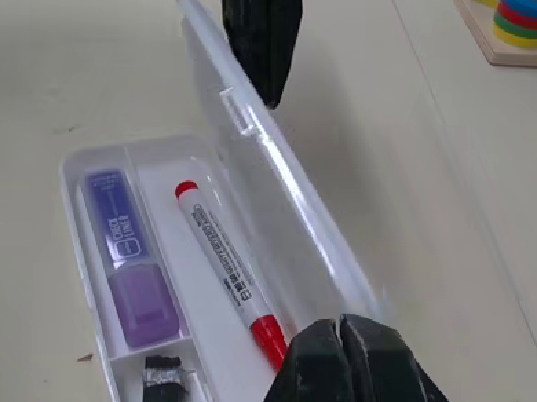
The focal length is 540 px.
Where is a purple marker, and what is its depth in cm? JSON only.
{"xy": [139, 292], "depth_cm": 26.3}
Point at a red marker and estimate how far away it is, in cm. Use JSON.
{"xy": [219, 251], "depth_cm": 29.1}
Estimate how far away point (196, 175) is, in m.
0.334
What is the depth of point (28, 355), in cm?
25.0
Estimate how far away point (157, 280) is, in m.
0.271
